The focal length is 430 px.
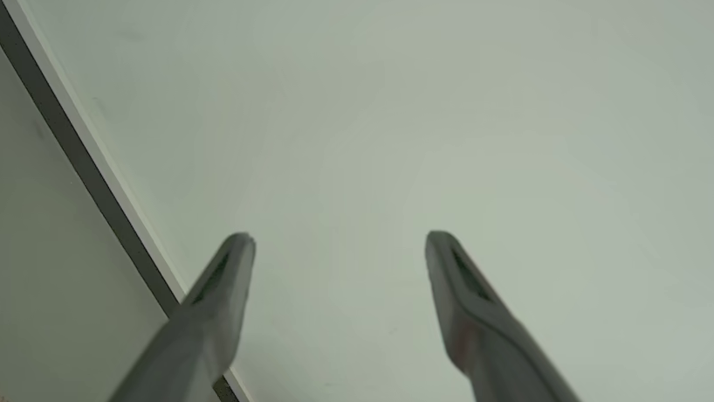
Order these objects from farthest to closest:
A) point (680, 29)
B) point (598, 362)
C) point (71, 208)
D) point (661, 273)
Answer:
1. point (598, 362)
2. point (661, 273)
3. point (71, 208)
4. point (680, 29)

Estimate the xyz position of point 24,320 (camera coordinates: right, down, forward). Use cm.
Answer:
(-44.6, 16.0, 52.7)

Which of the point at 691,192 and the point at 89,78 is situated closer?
the point at 89,78

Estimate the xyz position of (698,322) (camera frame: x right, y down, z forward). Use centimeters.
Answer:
(63.9, 22.8, 80.7)

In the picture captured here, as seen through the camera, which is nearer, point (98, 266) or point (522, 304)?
point (98, 266)

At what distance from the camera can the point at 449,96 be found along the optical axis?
0.621m

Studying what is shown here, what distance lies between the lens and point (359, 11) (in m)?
0.568

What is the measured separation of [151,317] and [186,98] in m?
0.428

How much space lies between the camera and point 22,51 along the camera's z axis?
22.80 inches

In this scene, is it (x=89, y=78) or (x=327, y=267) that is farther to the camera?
(x=327, y=267)

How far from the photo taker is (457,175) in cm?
67.9

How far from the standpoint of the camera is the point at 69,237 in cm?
63.5

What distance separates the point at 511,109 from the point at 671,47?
218 mm

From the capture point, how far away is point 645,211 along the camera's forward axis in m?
0.702

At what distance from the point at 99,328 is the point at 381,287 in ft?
1.583

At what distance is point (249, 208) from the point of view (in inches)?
27.85

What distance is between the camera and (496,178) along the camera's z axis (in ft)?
2.230

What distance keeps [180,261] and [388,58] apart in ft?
1.667

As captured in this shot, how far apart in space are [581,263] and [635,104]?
278 millimetres

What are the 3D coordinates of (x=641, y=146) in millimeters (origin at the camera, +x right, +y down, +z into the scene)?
(424, -81, 652)

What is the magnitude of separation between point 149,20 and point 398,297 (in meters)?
0.604

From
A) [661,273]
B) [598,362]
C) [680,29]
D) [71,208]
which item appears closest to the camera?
[680,29]

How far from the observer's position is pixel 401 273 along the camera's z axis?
767mm
